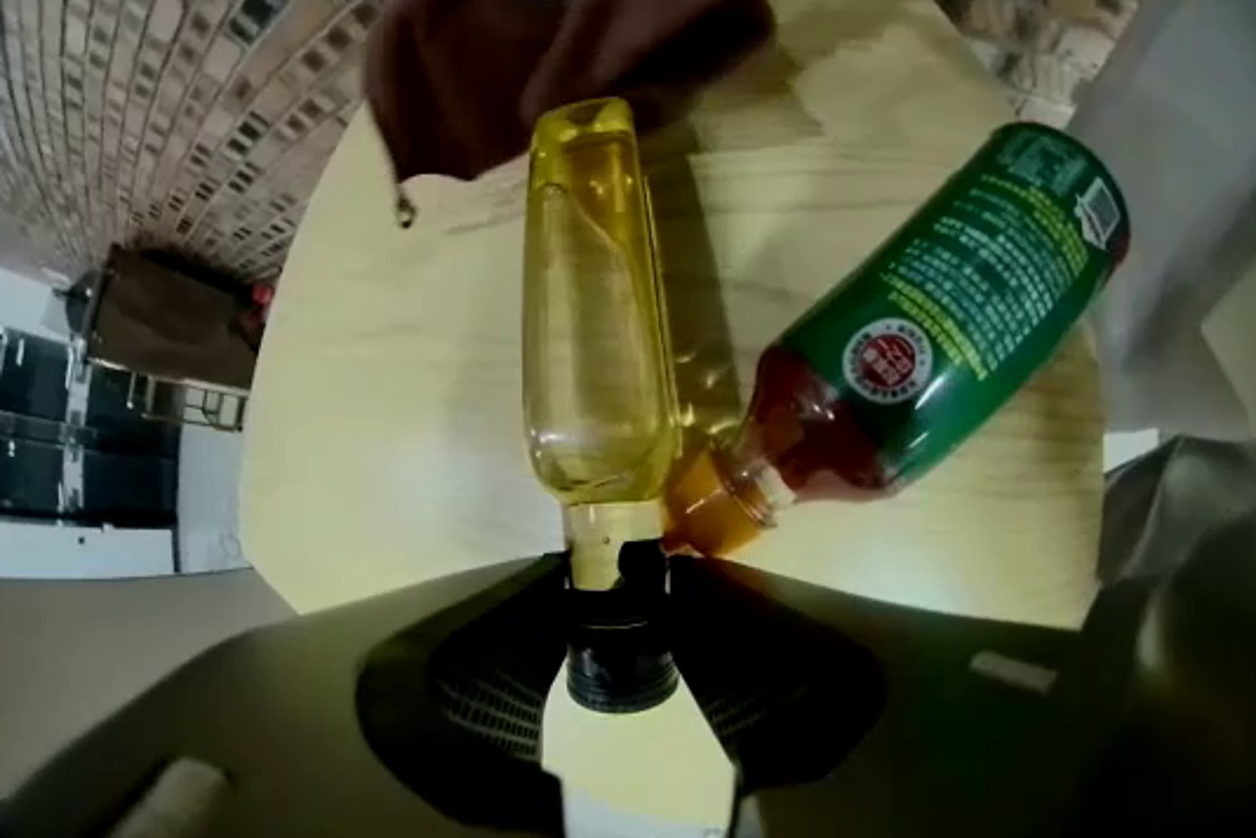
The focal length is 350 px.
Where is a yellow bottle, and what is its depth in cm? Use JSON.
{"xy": [596, 373], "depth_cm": 9.5}
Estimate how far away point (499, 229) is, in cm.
18.7
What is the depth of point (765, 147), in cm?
14.5
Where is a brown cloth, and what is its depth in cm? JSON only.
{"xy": [438, 97], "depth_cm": 9.7}
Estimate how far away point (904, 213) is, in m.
0.120
